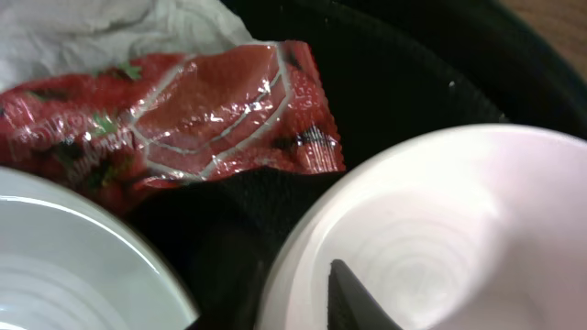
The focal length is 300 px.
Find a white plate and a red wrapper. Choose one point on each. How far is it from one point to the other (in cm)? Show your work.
White plate: pixel (86, 280), depth ≈ 11.4 cm
Red wrapper: pixel (176, 119), depth ≈ 10.1 cm
Gap across the image ≈ 7.2 cm
Depth gap = 11.4 − 10.1 = 1.3 cm
Distance = √(gap across the image² + depth gap²) = √(7.2² + 1.3²) = 7.3 cm
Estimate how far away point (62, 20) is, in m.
0.098
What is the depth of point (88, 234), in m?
0.110
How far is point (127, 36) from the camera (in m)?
0.101
